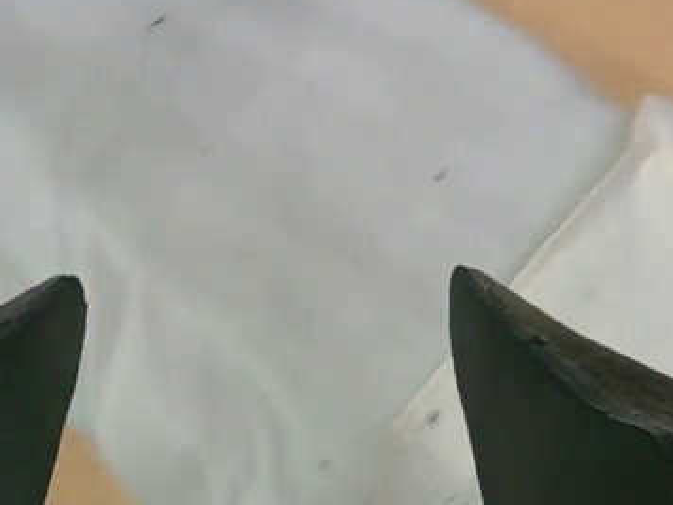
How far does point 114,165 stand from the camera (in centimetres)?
33.9

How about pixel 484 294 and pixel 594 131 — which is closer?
pixel 484 294

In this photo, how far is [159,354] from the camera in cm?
32.3

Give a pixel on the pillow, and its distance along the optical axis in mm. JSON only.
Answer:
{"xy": [193, 150], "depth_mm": 332}

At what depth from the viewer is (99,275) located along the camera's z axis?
1.105 ft

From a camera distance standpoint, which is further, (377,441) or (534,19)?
(534,19)

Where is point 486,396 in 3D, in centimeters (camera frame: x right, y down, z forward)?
(2.4, 2.3, 12.6)

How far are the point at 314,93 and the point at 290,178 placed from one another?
0.134ft

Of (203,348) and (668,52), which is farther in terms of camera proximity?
(668,52)

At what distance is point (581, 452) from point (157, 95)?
11.52 inches

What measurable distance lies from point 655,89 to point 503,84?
16.8 cm

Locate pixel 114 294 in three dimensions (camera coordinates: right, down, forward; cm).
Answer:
(-10.0, 1.9, 33.4)

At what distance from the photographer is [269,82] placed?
0.333m

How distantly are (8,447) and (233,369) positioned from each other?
205mm

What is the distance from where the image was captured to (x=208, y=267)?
32.2cm

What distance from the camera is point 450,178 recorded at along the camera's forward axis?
308 mm

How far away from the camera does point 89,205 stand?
34.0 cm

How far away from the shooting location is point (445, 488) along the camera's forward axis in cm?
27.7
